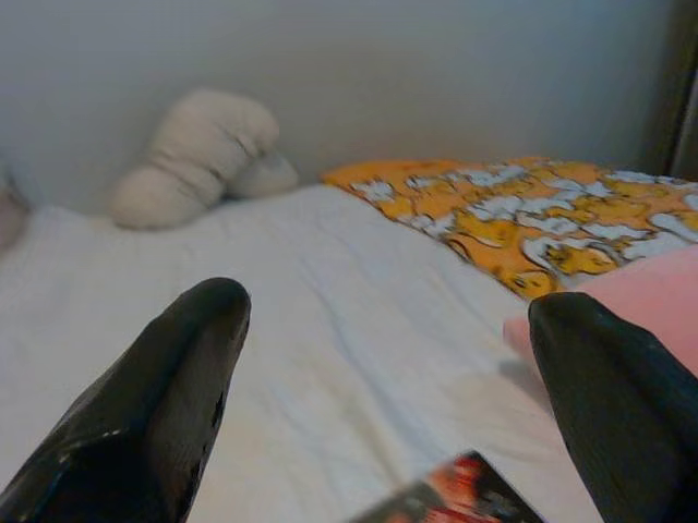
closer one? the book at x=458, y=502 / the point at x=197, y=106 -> That's the book at x=458, y=502.
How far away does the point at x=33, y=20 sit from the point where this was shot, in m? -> The point at x=33, y=20 sits about 0.884 meters away.
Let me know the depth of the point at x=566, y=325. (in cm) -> That's 8.6 centimeters.
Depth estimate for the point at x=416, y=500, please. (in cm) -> Roughly 30.9 centimeters.
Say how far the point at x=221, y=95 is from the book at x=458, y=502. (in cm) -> approx 97.0 centimeters
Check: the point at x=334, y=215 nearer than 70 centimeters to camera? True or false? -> False.
